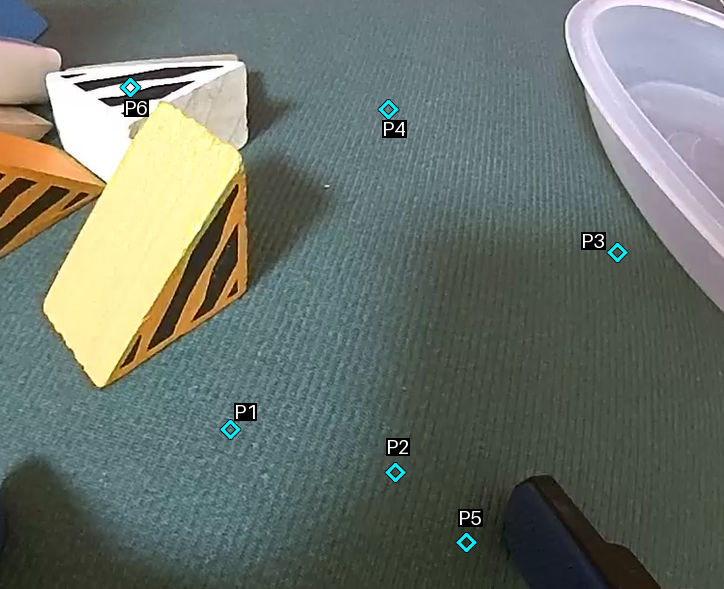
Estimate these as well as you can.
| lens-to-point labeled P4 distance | 200 mm |
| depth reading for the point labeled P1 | 121 mm |
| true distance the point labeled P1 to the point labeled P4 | 127 mm |
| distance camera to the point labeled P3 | 174 mm |
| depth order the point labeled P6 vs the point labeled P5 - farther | The point labeled P6 |
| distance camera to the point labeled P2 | 122 mm |
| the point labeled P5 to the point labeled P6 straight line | 137 mm |
